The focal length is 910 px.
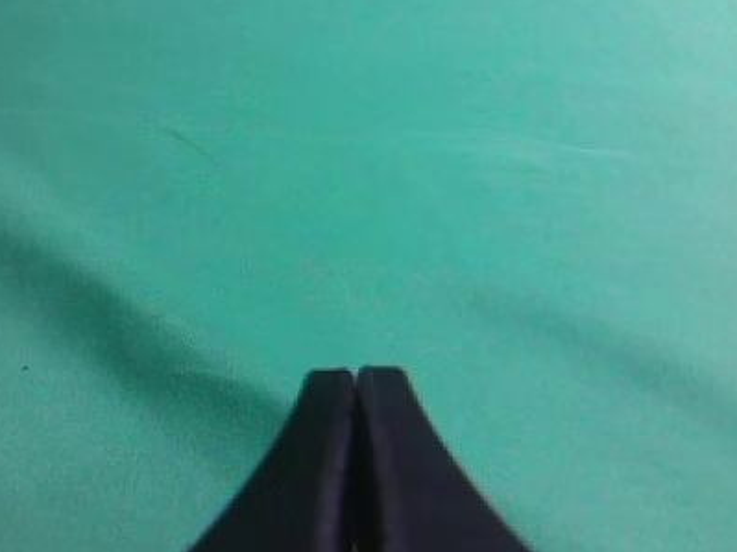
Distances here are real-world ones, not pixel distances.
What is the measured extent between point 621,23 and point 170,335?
0.845 feet

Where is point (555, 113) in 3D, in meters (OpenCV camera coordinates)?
(0.072, -0.063, 0.349)

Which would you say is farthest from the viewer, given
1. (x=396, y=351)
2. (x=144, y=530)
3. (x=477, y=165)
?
(x=477, y=165)

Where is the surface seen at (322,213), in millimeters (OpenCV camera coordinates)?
(-15, -20, 295)

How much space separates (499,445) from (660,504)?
42mm

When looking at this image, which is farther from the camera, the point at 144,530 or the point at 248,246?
the point at 248,246

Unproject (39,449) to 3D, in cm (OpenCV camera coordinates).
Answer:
(-8.0, 4.2, 22.4)

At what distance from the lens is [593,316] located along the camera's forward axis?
281mm

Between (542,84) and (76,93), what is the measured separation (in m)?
0.18

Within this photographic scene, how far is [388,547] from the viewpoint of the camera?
0.08m

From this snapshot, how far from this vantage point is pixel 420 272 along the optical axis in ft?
0.93

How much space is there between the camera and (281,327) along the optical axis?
26.0cm

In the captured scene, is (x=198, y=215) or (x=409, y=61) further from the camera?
(x=409, y=61)

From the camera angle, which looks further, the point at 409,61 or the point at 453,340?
the point at 409,61

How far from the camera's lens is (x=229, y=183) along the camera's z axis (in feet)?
0.98

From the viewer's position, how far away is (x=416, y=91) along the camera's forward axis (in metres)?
0.35

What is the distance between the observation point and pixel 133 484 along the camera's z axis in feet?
0.72

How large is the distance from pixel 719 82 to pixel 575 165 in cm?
9.5

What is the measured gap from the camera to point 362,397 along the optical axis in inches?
4.24

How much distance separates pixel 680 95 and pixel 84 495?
275 millimetres

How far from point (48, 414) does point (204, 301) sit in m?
0.05

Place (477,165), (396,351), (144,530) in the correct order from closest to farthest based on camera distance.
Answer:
(144,530) < (396,351) < (477,165)

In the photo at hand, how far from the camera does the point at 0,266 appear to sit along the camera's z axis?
10.21 inches
